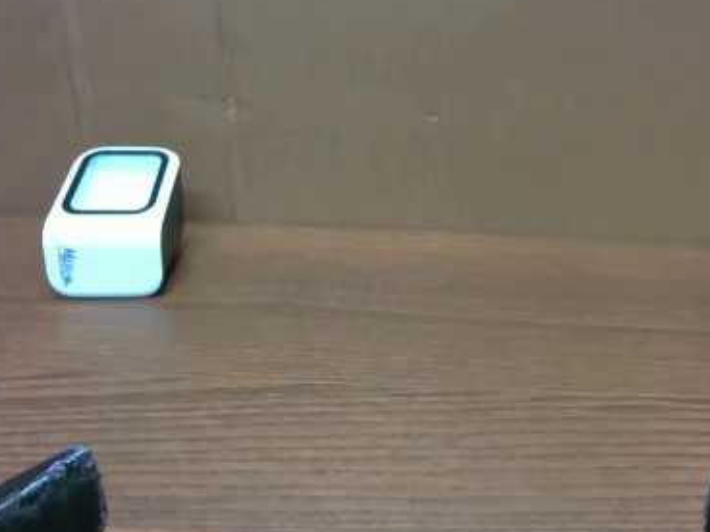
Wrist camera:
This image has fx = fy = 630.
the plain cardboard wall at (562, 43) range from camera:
56.0cm.
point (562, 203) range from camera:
62.5cm.
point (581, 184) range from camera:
61.4cm.
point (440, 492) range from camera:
33.4cm.
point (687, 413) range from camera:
39.0cm.
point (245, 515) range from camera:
32.2cm.
